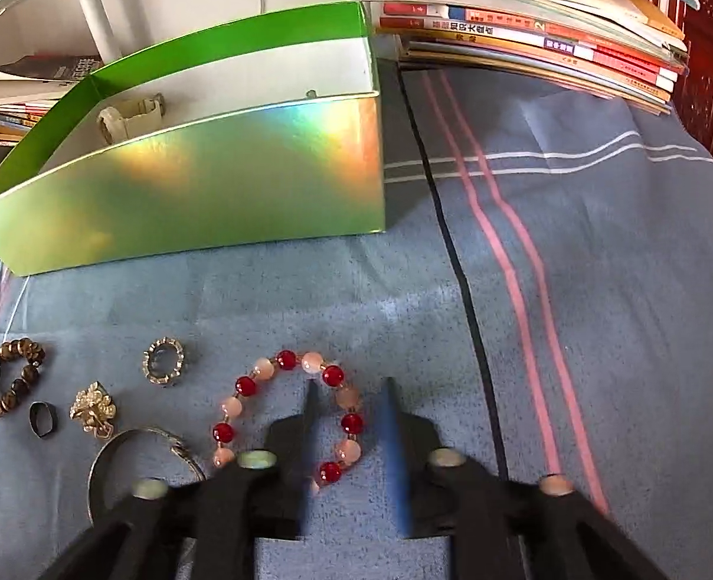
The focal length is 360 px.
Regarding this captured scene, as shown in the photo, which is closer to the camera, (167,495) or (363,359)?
(167,495)

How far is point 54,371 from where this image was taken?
0.142 metres

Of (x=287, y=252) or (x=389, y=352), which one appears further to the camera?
(x=287, y=252)

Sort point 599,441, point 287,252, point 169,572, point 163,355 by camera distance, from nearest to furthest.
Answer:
point 169,572 < point 599,441 < point 163,355 < point 287,252

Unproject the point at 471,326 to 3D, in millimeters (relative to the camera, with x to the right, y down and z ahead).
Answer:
(46, 14, 138)

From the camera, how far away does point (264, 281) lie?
0.162 meters

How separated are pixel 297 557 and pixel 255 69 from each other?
0.336 metres

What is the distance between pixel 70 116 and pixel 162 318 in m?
0.251

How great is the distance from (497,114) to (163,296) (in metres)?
0.240

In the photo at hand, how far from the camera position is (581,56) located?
9.04 inches

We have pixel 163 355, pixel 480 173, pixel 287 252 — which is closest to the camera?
pixel 163 355

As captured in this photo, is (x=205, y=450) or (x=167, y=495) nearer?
(x=167, y=495)

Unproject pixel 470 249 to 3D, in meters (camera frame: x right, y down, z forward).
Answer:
(0.052, -0.019, 0.160)

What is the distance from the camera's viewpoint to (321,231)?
0.551 ft

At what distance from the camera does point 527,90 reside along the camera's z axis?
0.235m

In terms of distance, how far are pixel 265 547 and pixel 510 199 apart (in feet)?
0.633

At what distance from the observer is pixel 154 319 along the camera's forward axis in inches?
6.12

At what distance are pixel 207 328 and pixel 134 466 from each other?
70 mm

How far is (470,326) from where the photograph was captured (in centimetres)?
13.8

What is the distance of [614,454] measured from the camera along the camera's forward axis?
0.336ft

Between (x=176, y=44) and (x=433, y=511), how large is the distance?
35.7cm

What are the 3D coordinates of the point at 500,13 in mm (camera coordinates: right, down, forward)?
(110, -210, 201)

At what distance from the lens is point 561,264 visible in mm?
145
